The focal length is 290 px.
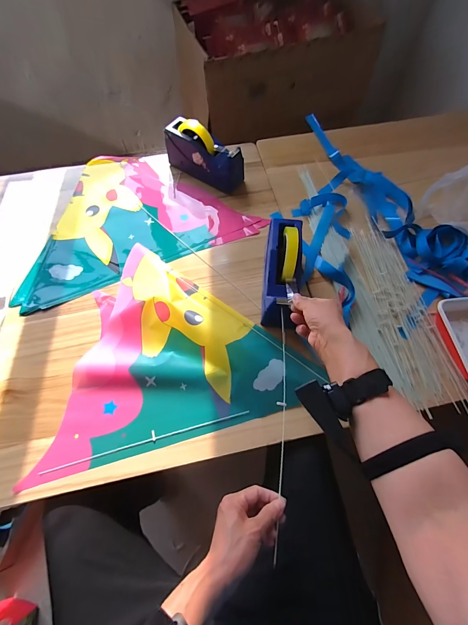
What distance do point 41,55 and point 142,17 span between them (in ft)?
1.42

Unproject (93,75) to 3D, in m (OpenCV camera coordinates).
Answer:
(-0.604, -1.019, 1.264)

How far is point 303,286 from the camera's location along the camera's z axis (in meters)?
0.64

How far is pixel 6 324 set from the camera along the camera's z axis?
1.918ft

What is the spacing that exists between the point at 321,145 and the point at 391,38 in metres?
0.91

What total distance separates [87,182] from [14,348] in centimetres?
45.6

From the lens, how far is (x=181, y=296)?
57.7cm

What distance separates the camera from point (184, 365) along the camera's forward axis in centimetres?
54.1

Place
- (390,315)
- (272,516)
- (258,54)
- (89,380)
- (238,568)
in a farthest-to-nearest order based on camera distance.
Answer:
1. (258,54)
2. (390,315)
3. (89,380)
4. (272,516)
5. (238,568)

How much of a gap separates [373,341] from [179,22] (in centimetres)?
116.9

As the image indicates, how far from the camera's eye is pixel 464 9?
3.320 ft

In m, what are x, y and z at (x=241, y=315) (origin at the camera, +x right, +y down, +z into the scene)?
(0.016, 0.005, 0.594)

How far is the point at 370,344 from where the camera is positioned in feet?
1.90

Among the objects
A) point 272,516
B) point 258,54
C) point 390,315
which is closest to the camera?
point 272,516

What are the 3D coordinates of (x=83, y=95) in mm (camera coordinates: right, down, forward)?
(-677, -975, 1319)

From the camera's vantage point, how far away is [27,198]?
0.79 meters

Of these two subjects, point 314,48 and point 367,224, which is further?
point 314,48

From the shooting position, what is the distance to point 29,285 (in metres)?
0.62

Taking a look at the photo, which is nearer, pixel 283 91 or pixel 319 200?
pixel 319 200

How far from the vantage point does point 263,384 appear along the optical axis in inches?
20.69

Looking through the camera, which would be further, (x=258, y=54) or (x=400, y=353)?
(x=258, y=54)

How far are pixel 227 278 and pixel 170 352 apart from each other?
20.6 centimetres

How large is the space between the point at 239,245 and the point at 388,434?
0.50m
